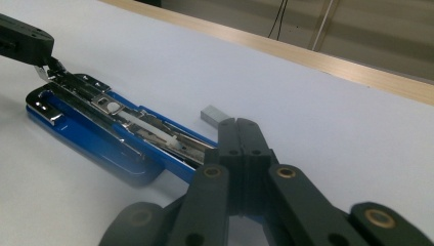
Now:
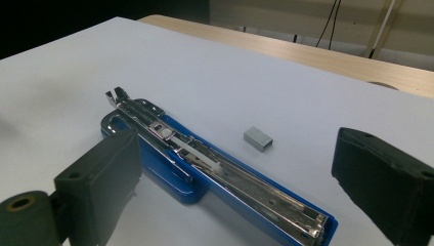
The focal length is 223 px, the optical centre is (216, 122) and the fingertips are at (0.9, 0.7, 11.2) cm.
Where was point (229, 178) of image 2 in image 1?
[188, 152]
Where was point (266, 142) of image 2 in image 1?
[224, 121]
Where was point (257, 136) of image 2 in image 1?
[215, 115]
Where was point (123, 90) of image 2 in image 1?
[58, 62]
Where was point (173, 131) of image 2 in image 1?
[121, 106]
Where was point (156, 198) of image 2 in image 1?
[100, 183]
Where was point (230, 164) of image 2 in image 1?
[189, 137]
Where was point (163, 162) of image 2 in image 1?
[110, 142]
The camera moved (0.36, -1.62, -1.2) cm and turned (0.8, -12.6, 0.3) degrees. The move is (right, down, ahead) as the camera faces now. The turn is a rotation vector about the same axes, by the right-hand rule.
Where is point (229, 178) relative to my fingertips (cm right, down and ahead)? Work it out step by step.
Match in image 1: (188, 152)
Lens distortion: small
Without the rotation = (188, 152) rotated by (-0.8, 12.6, -0.3) degrees = (237, 155)
Parallax in y = 155 - 178 = -23 px
Pixels from centre = 155 - 122 = 33 px
Depth = (focal length · move down - pixels from centre · move ahead) / parallax = (223 · (-1.62) - 33 · (-1.2)) / (-23) = (-361.26 - (-39.6)) / (-23) = -321.66 / (-23) = 14.0 cm
Right of the camera = (x - centre x) · depth / focal length = (229 - 216) · 14.0 / 223 = 0.8 cm
Down from the camera = (y - centre y) · depth / focal length = (178 - 122) · 14.0 / 223 = 3.5 cm
From the fingertips = (right, down, depth) - fingertips = (0.8, 3.5, 14.0) - (0.9, 0.7, 11.2) = (-0.1, 2.8, 2.8) cm
Is that point where the fingertips would close? no
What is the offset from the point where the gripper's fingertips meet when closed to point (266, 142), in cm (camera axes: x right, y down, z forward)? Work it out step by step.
Match in image 1: (224, 121)
Lens distortion: small
Without the rotation = (224, 121) rotated by (-0.8, 12.6, -0.3) degrees = (274, 124)
Parallax in y = 124 - 142 = -18 px
Pixels from centre = 124 - 122 = 2 px
Depth = (focal length · move down - pixels from centre · move ahead) / parallax = (223 · (-1.62) - 2 · (-1.2)) / (-18) = (-361.26 - (-2.4)) / (-18) = -358.86 / (-18) = 19.9 cm
Right of the camera = (x - centre x) · depth / focal length = (266 - 216) · 19.9 / 223 = 4.5 cm
Down from the camera = (y - centre y) · depth / focal length = (142 - 122) · 19.9 / 223 = 1.8 cm
From the fingertips = (right, down, depth) - fingertips = (4.5, 1.8, 19.9) - (0.9, 0.7, 11.2) = (3.6, 1.1, 8.7) cm
Is that point where the fingertips would close? no
